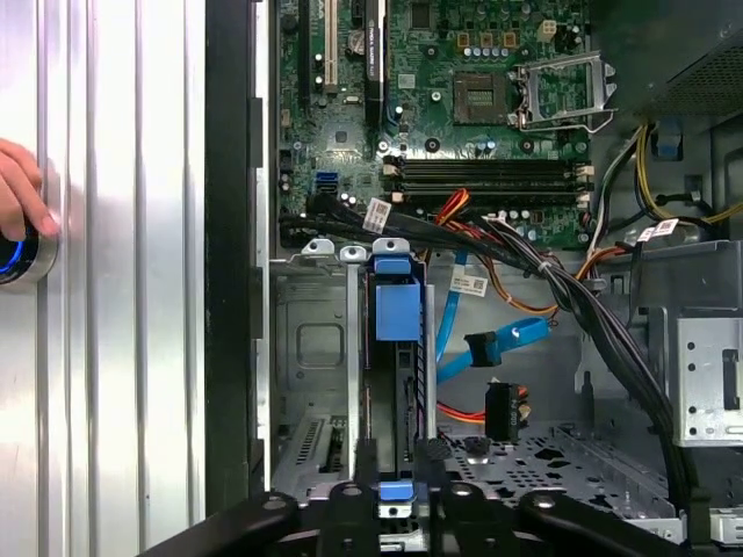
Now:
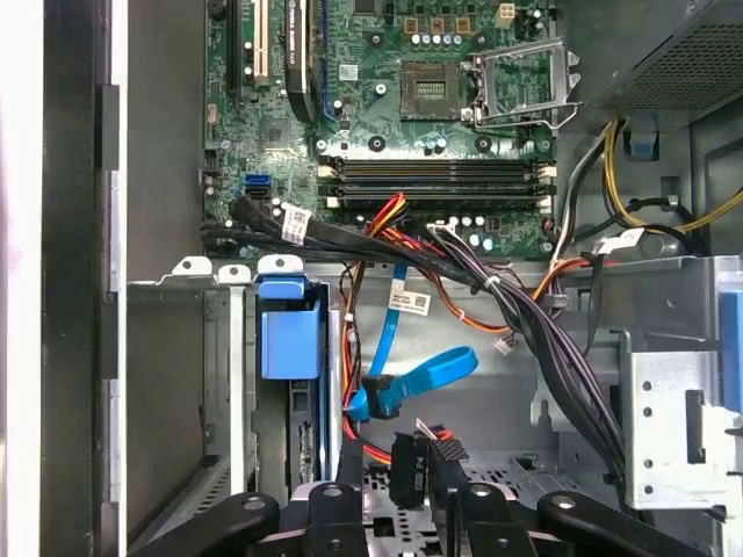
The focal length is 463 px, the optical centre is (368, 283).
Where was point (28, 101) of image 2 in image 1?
[115, 106]
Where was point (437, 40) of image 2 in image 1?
[486, 52]
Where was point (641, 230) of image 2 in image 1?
[675, 220]
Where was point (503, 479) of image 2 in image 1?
[546, 444]
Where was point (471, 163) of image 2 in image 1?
[516, 162]
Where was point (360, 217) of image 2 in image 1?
[420, 211]
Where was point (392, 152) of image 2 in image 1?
[446, 153]
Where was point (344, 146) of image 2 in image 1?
[403, 147]
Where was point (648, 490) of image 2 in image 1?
[692, 431]
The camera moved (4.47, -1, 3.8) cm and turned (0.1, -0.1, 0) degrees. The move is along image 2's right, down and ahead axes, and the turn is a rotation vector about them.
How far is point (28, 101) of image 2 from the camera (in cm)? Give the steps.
In image 1: (115, 106)
Lens distortion: small
Corrected for the turn = (115, 106) rotated by (-0.1, 0.1, 0) degrees = (116, 107)
Shift in x = 116 − 28 = 88 px
Pixels from centre = 116 − 368 = -252 px
Depth = (focal length × move right − pixels from centre × move ahead) ÷ shift = (463 × 4.47 − (-252) × 3.8) ÷ 88 = (2069.61 − (-957.6)) ÷ 88 = 3027.21 ÷ 88 = 34.4 cm
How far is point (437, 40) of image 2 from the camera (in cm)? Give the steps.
In image 1: (486, 52)
Lens distortion: small
Corrected for the turn = (486, 52) rotated by (-0.1, 0.1, 0) degrees = (487, 53)
Shift in x = 487 − 437 = 50 px
Pixels from centre = 487 − 368 = 119 px
Depth = (focal length × move right − pixels from centre × move ahead) ÷ shift = (463 × 4.47 − 119 × 3.8) ÷ 50 = (2069.61 − 452.2) ÷ 50 = 1617.41 ÷ 50 = 32.3 cm
